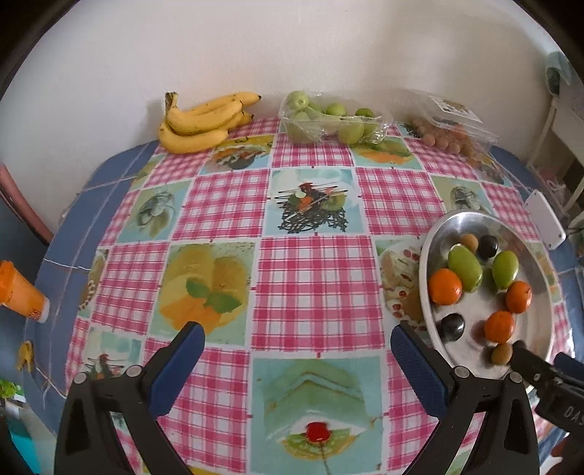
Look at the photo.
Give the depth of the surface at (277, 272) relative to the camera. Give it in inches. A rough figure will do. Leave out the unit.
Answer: 9
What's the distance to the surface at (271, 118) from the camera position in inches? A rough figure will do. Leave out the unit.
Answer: 17
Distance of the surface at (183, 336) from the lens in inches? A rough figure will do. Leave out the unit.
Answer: 3
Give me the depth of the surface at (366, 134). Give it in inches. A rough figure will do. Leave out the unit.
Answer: 12
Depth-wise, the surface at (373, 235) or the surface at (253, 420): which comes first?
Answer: surface at (253, 420)
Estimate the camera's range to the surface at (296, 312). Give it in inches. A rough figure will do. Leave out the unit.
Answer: 8
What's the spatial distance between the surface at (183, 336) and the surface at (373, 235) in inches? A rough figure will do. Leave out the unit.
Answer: 9
